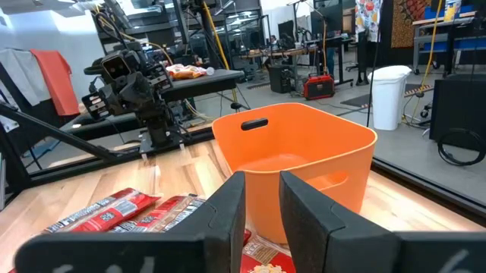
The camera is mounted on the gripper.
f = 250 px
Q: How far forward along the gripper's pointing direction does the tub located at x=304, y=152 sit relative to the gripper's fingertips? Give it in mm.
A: Still 360 millimetres.
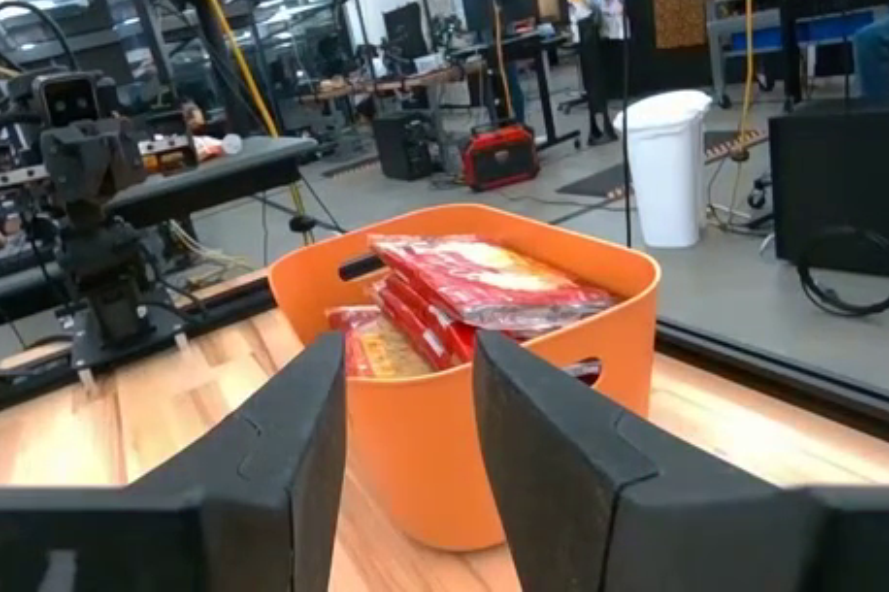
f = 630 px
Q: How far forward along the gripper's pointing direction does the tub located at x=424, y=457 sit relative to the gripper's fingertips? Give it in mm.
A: Still 147 millimetres.
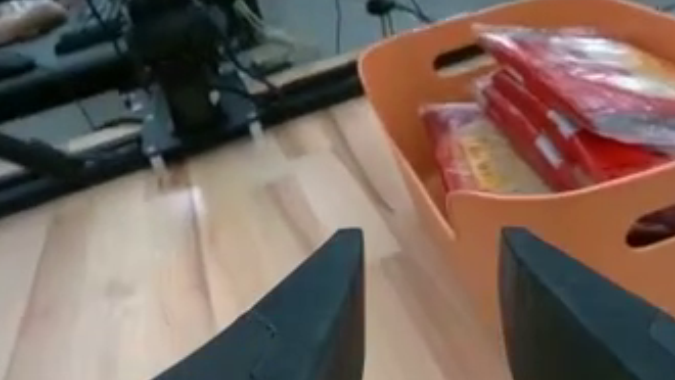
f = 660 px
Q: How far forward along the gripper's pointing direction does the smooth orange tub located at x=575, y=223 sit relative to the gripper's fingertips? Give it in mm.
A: Still 138 millimetres.
